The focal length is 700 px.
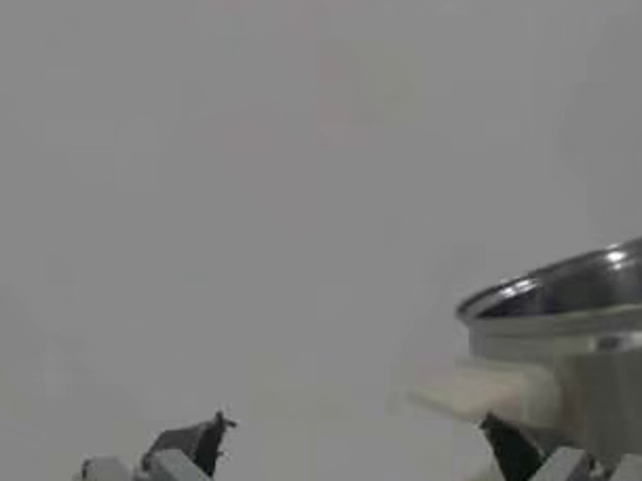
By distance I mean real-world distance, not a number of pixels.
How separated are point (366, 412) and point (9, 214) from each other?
37.1cm

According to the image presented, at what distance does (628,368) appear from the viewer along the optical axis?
0.899 feet

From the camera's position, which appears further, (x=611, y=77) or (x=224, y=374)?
(x=611, y=77)

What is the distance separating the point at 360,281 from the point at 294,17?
0.844ft

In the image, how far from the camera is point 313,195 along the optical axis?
66.5 cm

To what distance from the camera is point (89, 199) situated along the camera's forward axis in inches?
24.16

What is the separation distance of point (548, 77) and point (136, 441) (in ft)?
1.806

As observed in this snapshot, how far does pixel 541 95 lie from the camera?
0.738m

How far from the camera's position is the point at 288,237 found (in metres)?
0.657

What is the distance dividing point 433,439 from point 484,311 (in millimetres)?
291

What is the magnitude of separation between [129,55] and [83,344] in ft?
0.851

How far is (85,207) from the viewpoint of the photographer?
2.009 feet

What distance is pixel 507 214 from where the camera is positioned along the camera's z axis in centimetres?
71.9

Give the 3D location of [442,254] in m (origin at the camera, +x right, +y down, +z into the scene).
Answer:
(0.121, 0.014, 0.697)

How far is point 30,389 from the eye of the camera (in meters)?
0.595

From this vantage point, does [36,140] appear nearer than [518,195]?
Yes

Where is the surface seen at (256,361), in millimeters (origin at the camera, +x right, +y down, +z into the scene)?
(-60, 113, 644)

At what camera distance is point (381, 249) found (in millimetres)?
680

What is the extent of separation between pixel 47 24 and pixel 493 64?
1.405ft

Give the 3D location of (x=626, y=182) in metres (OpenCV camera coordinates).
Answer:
(0.329, -0.062, 0.755)
